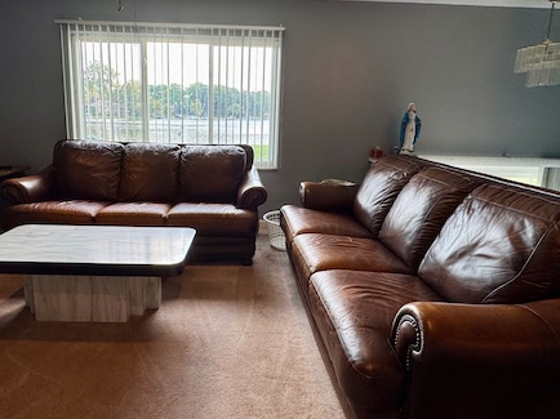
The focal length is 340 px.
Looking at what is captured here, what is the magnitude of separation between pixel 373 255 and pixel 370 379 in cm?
94

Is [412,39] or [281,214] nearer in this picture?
[281,214]

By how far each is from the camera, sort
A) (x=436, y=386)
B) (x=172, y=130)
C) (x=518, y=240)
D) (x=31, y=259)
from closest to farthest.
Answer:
(x=436, y=386) < (x=518, y=240) < (x=31, y=259) < (x=172, y=130)

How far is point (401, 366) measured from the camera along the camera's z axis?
1213 mm

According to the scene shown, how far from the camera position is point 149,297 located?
2.13 m

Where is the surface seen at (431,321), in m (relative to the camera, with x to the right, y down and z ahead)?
(0.45, 0.33, 1.11)

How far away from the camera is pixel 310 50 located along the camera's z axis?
3.51 metres

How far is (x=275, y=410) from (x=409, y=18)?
12.3ft

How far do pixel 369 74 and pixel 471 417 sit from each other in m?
3.21

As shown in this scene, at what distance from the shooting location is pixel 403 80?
12.2ft

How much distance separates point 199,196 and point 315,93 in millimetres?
1657

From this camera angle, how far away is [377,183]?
8.66 feet

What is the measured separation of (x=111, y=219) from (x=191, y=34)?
2.04 meters

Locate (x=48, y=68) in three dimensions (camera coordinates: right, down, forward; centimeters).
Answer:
(-238, -145, 322)

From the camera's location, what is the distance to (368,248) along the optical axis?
2153 mm

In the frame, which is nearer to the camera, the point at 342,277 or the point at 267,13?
the point at 342,277

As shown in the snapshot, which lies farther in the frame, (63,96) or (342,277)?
(63,96)

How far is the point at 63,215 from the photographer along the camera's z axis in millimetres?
2569

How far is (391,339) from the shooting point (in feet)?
4.20

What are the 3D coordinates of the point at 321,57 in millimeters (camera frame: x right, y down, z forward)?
(432, -1618, 3544)

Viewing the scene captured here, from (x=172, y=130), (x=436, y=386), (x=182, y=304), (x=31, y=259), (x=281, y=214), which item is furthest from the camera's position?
(x=172, y=130)

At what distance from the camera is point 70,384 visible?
1.54 m

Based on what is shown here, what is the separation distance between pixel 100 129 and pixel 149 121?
544 millimetres
